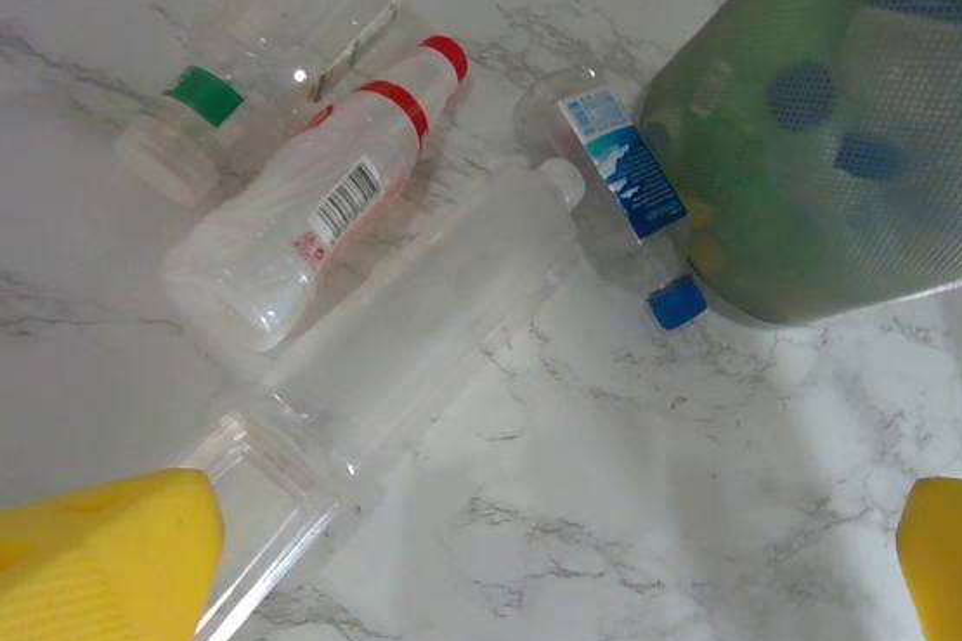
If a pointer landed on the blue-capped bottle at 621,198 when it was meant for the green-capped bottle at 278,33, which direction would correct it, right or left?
Left

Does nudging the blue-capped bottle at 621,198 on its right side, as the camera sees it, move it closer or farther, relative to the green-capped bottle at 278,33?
Closer

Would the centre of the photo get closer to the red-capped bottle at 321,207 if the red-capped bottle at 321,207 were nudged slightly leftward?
No

